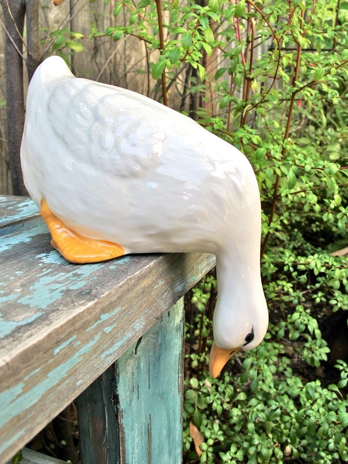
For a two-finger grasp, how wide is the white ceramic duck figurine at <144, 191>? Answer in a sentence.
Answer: It's about 13.9 cm across.
